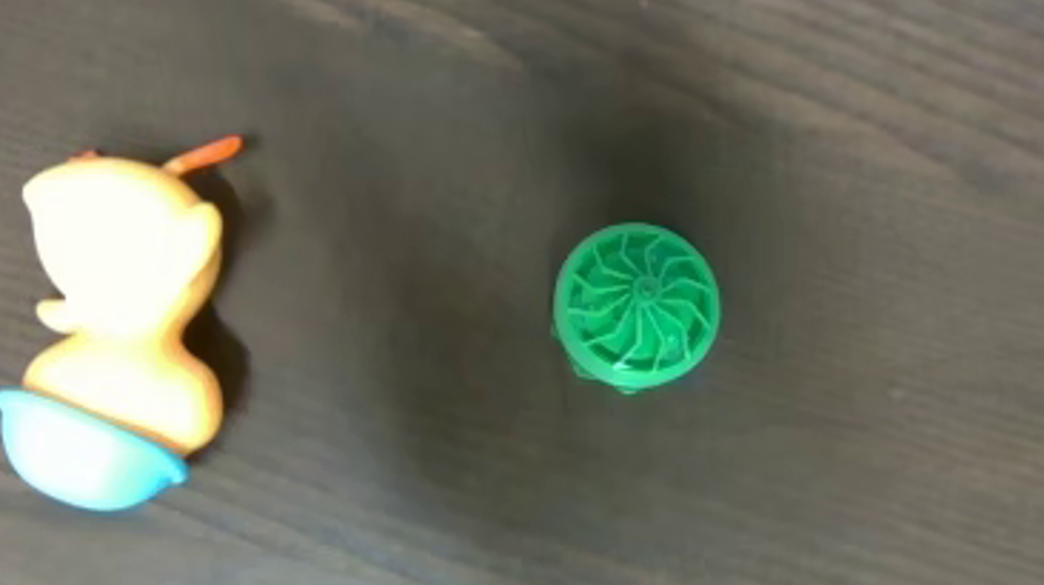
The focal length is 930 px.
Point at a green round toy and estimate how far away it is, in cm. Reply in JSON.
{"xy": [640, 312], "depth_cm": 28.2}
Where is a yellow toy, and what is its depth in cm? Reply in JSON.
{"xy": [112, 409], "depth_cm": 25.0}
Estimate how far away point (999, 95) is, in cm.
34.3
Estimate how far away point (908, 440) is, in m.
0.31
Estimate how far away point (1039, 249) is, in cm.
32.9
